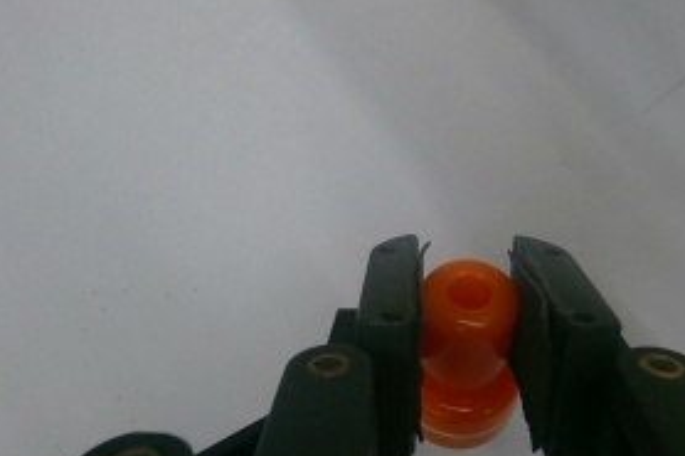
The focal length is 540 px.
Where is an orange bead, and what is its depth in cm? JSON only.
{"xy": [469, 348], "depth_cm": 9.4}
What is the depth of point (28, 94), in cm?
16.8
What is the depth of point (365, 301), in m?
0.084
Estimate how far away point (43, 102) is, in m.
0.167
